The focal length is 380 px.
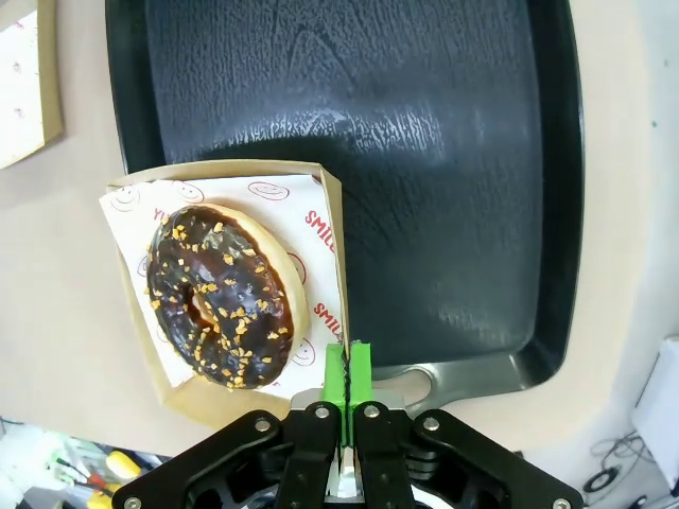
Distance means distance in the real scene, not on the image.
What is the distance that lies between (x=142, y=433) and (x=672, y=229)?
1.623m

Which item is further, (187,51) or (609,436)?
(609,436)

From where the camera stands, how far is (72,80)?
0.224 meters

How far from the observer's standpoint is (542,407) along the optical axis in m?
0.298

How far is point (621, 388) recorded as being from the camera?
4.258 feet

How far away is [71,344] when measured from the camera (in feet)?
1.050

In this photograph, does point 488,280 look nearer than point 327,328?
No

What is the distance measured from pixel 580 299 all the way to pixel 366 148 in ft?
0.653

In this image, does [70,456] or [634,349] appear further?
[634,349]

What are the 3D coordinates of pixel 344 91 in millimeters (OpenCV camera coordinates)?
(2, -103, 216)

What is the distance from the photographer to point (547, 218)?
0.761ft

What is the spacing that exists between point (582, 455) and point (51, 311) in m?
2.069

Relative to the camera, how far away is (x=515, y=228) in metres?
0.239

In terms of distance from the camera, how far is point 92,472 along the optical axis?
619mm

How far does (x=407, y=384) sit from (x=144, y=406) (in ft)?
0.862

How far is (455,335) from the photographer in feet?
0.892

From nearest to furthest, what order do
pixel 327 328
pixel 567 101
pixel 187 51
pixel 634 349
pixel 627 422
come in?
pixel 327 328, pixel 567 101, pixel 187 51, pixel 634 349, pixel 627 422

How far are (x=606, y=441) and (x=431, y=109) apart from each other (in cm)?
197.5

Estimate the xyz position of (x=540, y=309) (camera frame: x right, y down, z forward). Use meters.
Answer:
(0.148, 0.034, 0.257)

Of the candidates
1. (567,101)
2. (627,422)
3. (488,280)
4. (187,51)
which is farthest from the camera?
(627,422)

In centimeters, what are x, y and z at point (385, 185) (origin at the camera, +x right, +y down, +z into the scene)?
(2.8, -4.9, 23.6)

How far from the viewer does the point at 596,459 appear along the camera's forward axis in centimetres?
145.6

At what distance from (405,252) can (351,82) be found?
11.4 cm
